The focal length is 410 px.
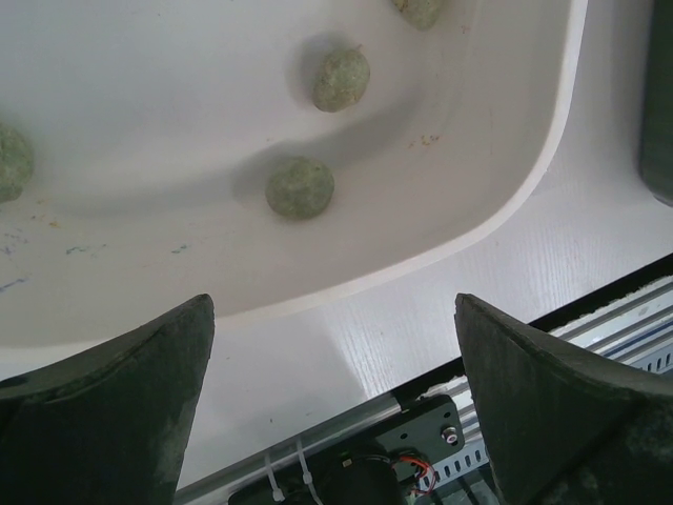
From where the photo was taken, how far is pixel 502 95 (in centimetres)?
19.1

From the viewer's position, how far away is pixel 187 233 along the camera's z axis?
21.4 cm

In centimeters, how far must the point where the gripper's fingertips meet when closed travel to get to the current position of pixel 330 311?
12.7

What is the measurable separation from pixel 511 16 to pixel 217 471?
34.6cm

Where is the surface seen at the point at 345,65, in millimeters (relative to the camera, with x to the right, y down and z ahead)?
(3, -89, 192)

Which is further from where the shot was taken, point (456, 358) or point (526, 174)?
point (456, 358)

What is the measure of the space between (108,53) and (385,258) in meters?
0.153

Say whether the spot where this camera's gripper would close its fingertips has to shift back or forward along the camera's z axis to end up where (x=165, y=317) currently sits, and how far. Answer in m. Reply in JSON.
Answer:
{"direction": "back", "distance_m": 0.030}

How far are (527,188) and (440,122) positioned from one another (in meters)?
0.072

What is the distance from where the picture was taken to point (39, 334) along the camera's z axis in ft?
0.504

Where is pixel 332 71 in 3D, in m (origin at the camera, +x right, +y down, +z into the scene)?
(-0.003, -0.086, 0.193)

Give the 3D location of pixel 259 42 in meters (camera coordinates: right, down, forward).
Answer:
(-0.039, -0.101, 0.195)

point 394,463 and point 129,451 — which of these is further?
point 394,463

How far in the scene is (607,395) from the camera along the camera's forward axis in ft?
0.213

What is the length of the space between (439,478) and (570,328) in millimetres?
187

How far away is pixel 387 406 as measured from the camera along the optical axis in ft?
1.089

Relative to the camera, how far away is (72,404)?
7.1cm

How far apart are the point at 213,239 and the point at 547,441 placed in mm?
177

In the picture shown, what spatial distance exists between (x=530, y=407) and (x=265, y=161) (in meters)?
0.175

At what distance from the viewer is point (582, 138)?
0.273m

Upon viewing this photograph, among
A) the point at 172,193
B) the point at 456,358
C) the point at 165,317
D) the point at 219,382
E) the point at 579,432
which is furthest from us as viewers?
the point at 456,358

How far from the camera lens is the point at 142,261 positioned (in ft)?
0.650

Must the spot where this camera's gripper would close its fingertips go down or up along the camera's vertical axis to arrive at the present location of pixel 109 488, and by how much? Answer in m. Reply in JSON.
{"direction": "down", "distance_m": 0.030}

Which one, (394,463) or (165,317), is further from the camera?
(394,463)

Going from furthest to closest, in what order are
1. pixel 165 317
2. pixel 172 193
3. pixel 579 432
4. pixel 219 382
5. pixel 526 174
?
pixel 219 382
pixel 172 193
pixel 526 174
pixel 165 317
pixel 579 432

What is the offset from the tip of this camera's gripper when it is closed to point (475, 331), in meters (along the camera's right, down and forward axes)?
(0.045, 0.006, -0.022)

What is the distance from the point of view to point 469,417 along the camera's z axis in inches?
14.35
